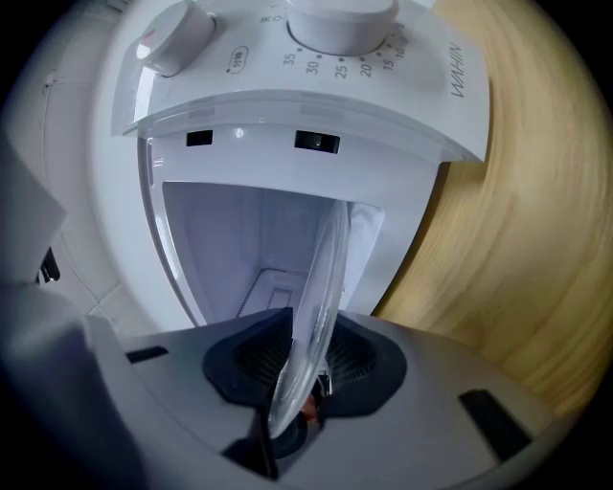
(1) The spot at (370,180) is how far from the camera in inches? A rough figure will do.
Solution: 3 inches.
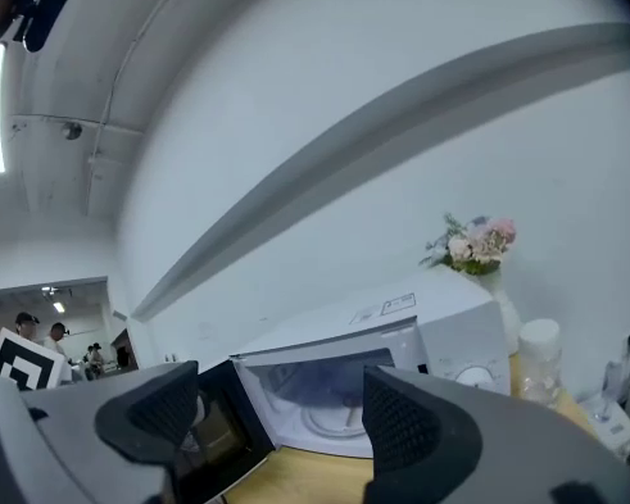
(2) The spot at (284,295) is how far from the camera in inches? A rough figure will do.
Solution: 33 inches.
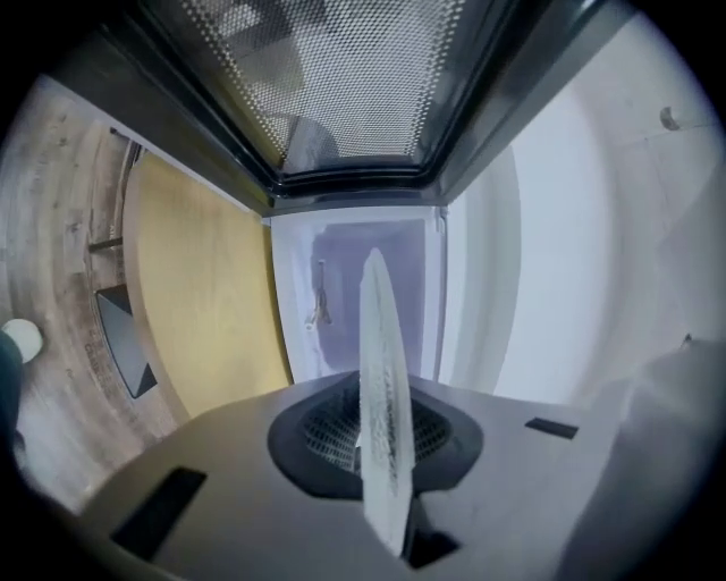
(3) The spot at (273,229) is how far from the camera in inches? A rough figure will do.
Solution: 8 inches.
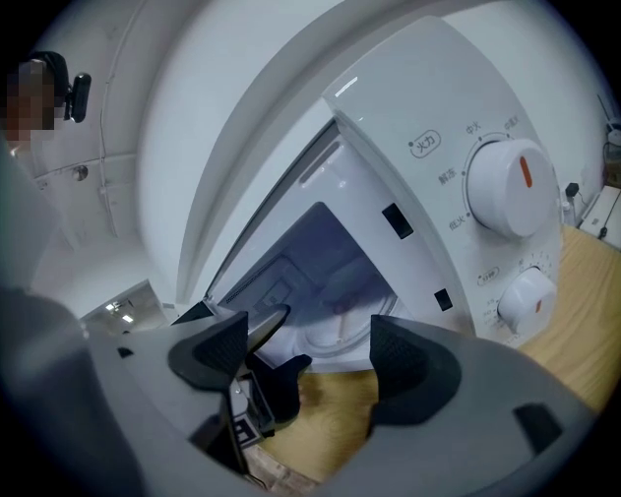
(4) The spot at (225,279) is how far from the camera in inches? A rough figure will do.
Solution: 8 inches.
